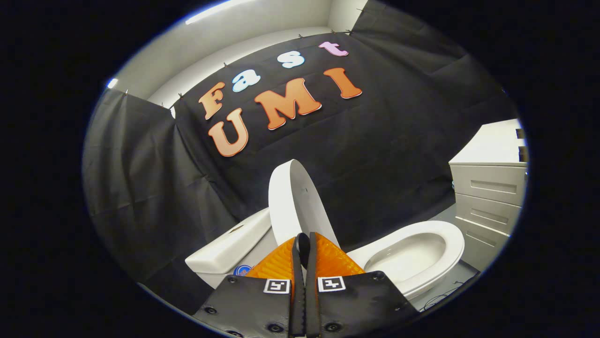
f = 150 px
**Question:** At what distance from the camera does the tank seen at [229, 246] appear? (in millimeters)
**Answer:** 267 millimeters

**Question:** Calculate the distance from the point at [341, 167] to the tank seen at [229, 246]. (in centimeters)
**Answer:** 81.8 centimeters

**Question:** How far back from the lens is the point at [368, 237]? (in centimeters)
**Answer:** 103.8 centimeters

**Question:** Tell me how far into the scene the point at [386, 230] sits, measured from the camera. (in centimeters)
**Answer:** 102.1 centimeters

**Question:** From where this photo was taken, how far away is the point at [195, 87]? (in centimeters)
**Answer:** 90.8 centimeters

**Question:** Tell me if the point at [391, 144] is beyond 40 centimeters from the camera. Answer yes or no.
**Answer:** yes

